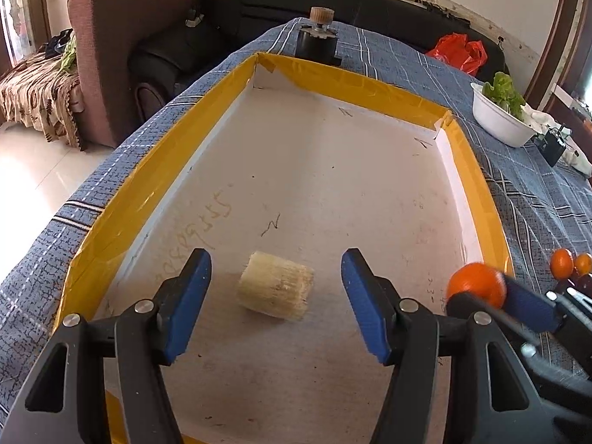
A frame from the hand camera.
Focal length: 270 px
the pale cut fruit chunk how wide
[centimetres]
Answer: 3.1 cm
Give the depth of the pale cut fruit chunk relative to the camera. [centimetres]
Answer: 11.0 cm
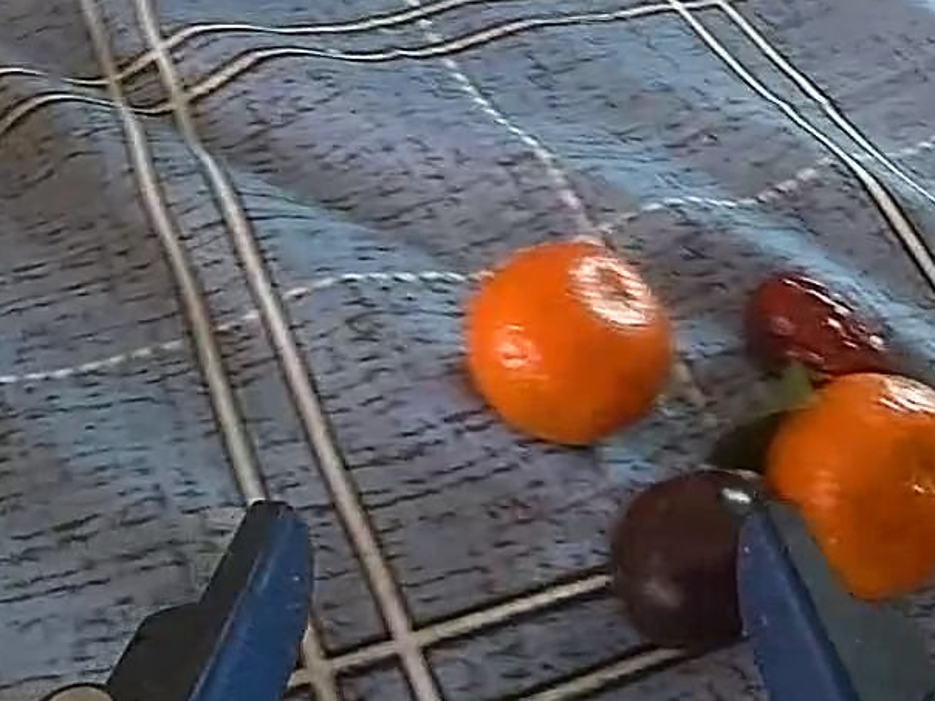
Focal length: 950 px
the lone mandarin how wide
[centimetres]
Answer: 3.3 cm
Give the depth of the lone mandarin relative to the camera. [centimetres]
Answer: 15.1 cm
